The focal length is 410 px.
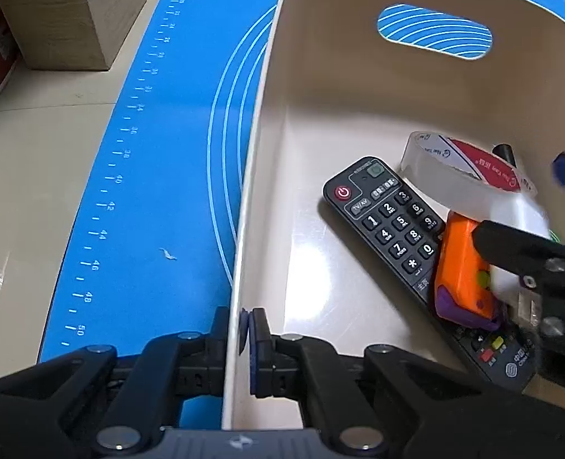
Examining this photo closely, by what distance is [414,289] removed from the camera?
0.22 m

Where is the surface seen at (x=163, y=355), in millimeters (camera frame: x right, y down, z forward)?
(-27, 30, 91)

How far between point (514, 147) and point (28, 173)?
34.60 inches

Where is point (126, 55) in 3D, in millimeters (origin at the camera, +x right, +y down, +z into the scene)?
(-393, -446, 941)

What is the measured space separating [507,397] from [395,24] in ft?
1.24

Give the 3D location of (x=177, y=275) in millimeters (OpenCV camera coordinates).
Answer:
(-63, 28, 242)

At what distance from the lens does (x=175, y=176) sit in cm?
27.0

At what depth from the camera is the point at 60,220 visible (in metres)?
0.73

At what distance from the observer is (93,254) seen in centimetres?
24.2

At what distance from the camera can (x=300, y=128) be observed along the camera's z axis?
28.2cm

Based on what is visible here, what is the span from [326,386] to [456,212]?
174mm

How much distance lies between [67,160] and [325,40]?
730 mm

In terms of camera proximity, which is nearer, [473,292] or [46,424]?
[46,424]

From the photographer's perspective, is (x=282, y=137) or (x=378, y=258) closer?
(x=378, y=258)

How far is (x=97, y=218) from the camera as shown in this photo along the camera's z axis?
253 millimetres

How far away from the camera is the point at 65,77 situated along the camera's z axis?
900mm

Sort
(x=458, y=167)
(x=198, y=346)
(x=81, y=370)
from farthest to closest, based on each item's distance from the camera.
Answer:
(x=458, y=167)
(x=198, y=346)
(x=81, y=370)

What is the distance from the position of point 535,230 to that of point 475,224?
0.119 feet

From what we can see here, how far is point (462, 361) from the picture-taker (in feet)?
0.70

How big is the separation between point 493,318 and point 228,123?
8.52 inches

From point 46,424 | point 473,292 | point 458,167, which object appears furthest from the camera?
point 458,167

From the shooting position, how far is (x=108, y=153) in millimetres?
274

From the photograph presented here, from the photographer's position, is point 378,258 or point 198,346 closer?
point 198,346
